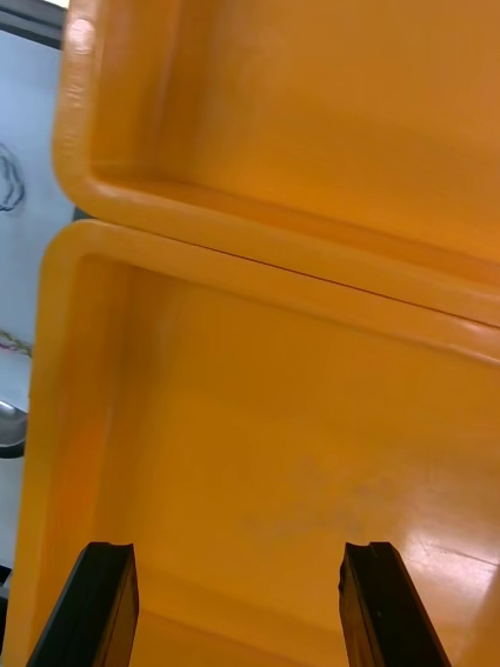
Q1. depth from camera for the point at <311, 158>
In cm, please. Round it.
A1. About 23 centimeters

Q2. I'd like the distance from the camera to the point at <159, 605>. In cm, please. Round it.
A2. About 34 centimeters

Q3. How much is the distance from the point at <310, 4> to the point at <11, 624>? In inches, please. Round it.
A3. About 15 inches

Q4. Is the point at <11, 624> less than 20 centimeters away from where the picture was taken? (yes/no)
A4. No

